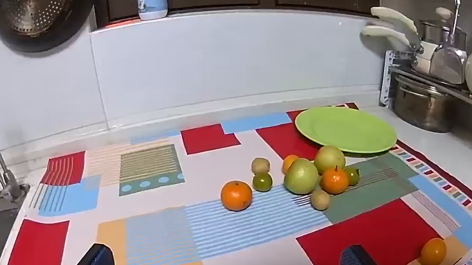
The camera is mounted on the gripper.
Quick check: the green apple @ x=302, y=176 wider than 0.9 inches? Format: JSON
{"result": true}
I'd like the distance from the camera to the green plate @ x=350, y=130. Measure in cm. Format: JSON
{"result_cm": 54.8}
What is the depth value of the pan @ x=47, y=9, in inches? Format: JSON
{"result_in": 13.4}
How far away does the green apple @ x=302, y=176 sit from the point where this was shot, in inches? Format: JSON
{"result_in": 14.2}
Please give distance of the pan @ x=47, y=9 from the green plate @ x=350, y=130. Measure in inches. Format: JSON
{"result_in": 25.3}
